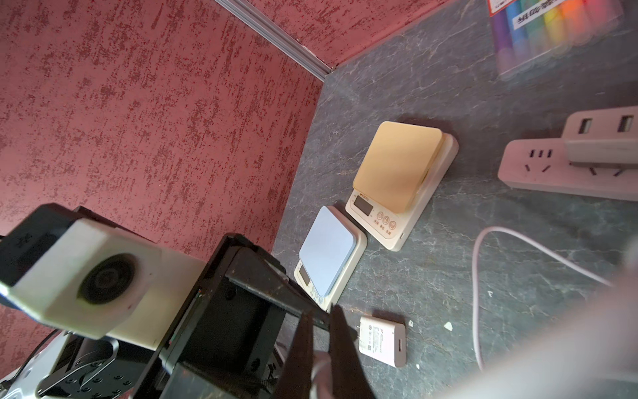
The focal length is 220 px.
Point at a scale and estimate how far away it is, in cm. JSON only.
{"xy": [410, 154], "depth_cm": 33.3}
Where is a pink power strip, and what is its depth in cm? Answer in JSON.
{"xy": [537, 167], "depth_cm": 21.8}
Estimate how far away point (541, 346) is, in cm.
20.2
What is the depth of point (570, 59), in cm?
24.2
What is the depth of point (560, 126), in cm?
23.4
